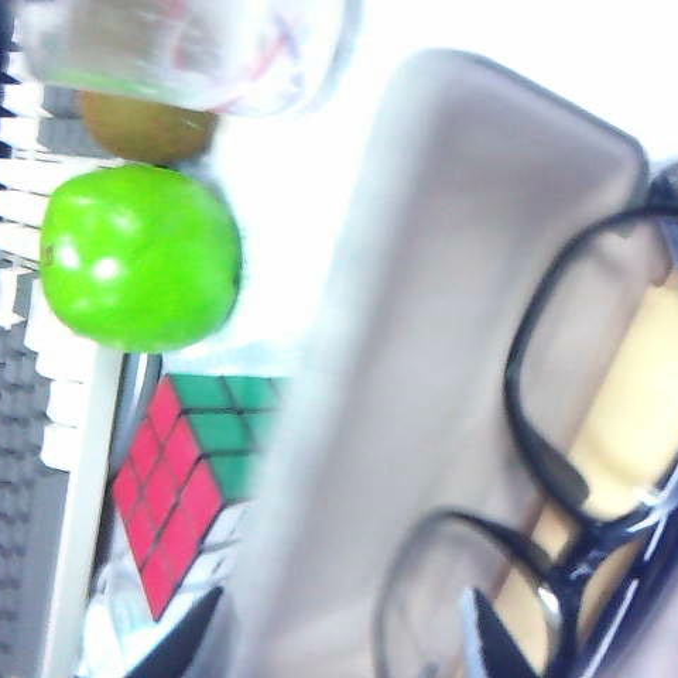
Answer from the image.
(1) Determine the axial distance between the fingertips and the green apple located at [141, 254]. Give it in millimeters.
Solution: About 163 mm, forward only.
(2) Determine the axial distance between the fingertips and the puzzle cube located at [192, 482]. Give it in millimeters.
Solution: About 81 mm, forward only.
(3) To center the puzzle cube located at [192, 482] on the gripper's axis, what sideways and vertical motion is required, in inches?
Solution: Shift 2.2 in to the left and 1.9 in down.
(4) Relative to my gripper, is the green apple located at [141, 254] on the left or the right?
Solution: From what I can see, left.
